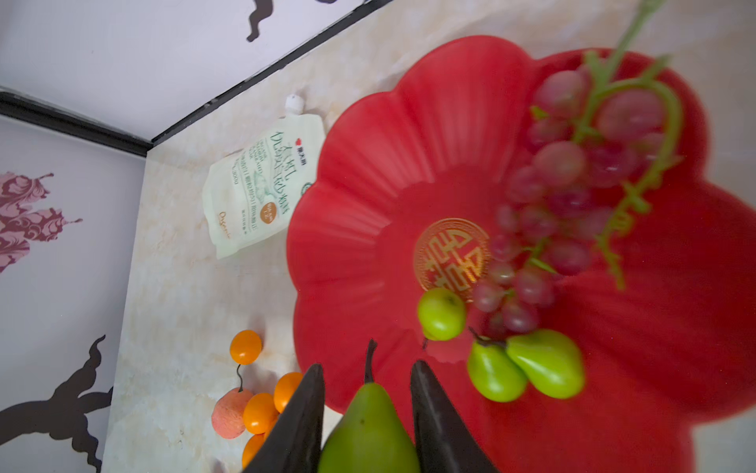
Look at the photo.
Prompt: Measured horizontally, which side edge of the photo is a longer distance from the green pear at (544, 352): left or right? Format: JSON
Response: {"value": "left"}

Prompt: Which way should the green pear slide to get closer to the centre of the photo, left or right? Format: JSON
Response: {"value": "left"}

